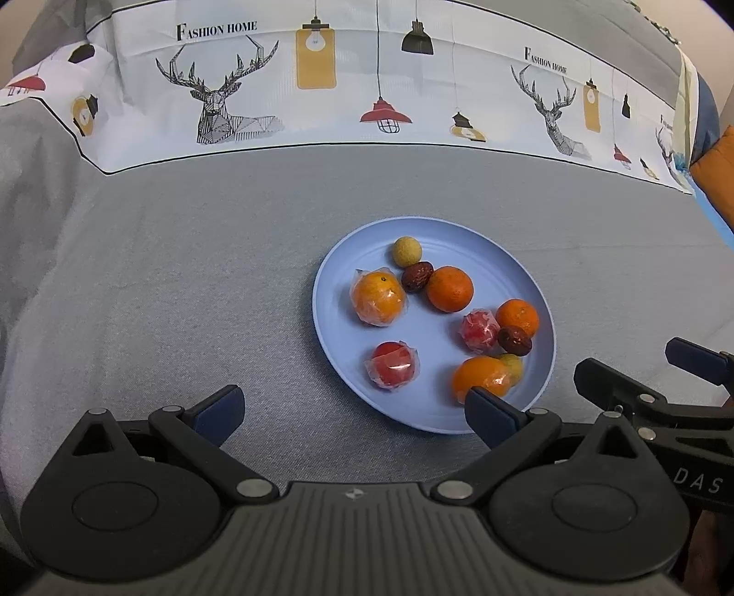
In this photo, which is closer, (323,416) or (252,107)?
(323,416)

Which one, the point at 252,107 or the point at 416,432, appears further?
the point at 252,107

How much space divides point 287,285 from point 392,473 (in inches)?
6.63

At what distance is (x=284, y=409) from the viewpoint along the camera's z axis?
0.219 meters

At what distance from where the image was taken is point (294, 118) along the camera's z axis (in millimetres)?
439

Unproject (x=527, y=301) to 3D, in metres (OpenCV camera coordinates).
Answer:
(0.154, -0.005, 0.283)

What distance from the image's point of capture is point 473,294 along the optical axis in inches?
10.70

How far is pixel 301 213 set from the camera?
33.6 cm

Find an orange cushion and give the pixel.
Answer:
(716, 179)

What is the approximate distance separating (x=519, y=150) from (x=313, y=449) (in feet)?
1.835

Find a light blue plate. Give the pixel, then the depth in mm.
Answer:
(349, 256), 286 mm

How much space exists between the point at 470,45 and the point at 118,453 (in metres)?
0.687

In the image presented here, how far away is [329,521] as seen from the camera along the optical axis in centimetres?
5.2

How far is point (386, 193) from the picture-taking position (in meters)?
0.371

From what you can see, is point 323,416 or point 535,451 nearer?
point 535,451

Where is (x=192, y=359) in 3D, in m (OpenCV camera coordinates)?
(-0.122, 0.039, 0.230)

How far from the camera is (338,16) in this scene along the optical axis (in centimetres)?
39.4

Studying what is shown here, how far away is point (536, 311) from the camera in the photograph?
271mm

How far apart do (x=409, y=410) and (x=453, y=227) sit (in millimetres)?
181

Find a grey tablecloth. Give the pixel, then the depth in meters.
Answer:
(184, 284), 0.268 meters
